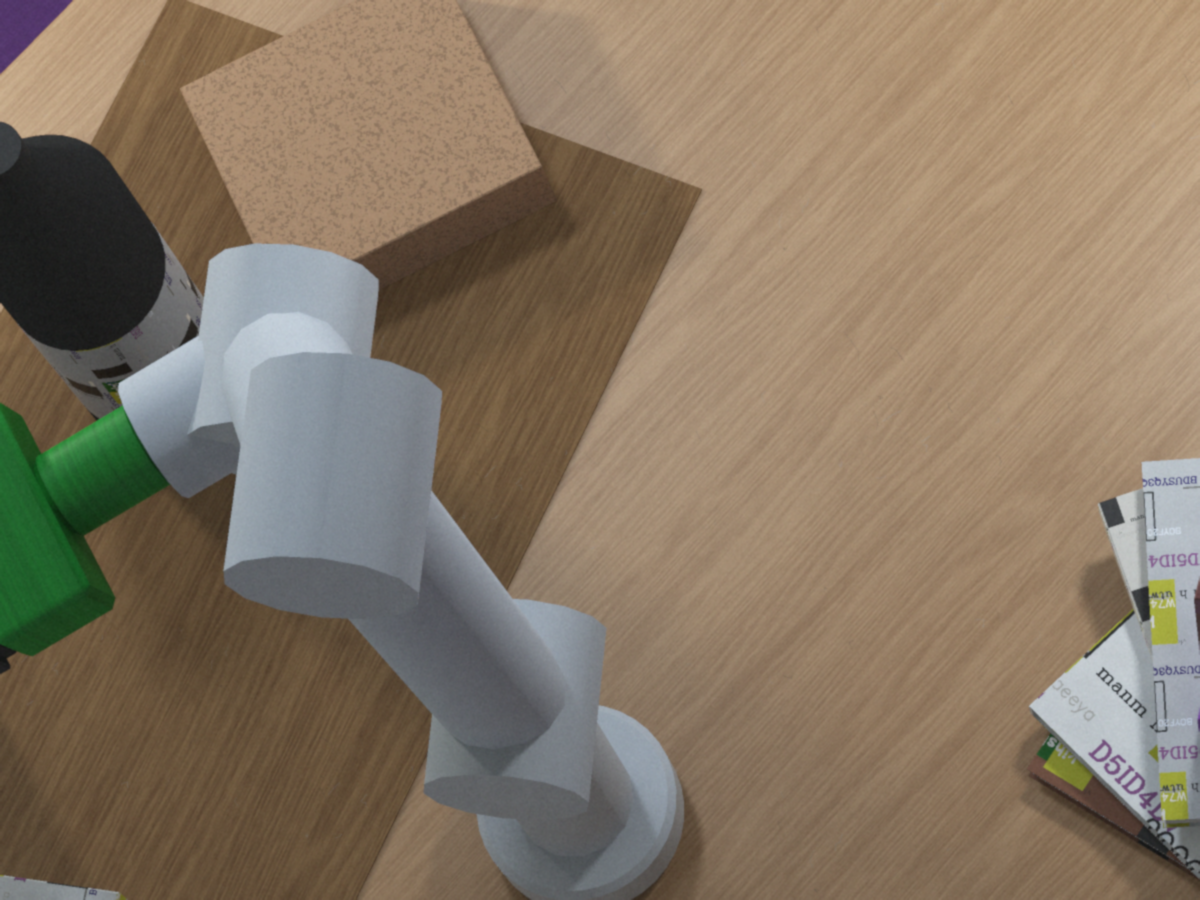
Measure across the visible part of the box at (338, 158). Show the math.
Real size ≈ 16.1 cm
Endpoints: (237, 209), (497, 80)
Apparent size = √((497 − 237)² + (209 − 80)²) = 290 px
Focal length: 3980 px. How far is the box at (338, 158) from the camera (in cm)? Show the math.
Distance from the camera = focal length × real size ÷ apparent size = 3980 × 16.1 ÷ 290 = 221.0 cm
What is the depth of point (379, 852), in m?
2.111
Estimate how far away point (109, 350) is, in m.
2.074
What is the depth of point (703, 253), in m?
2.200
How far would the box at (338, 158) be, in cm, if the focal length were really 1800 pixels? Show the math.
Distance from the camera = focal length × real size ÷ apparent size = 1800 × 16.1 ÷ 290 = 99.9 cm
